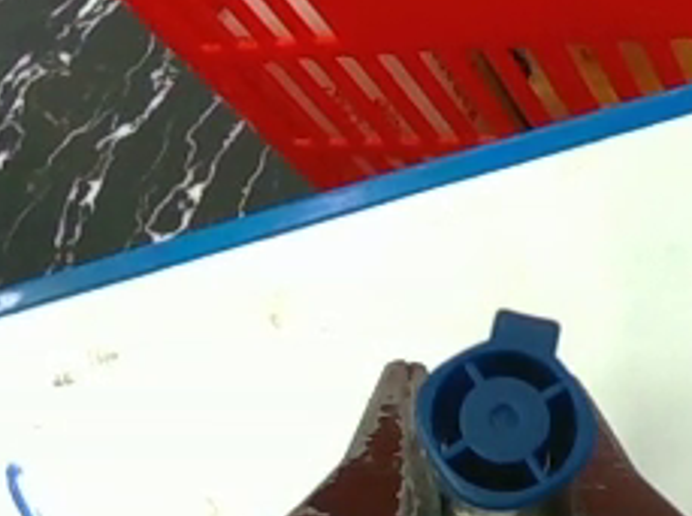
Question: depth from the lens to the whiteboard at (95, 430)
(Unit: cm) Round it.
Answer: approximately 25 cm

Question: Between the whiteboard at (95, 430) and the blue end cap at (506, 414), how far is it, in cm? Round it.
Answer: approximately 17 cm

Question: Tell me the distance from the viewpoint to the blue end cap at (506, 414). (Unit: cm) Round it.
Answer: approximately 10 cm

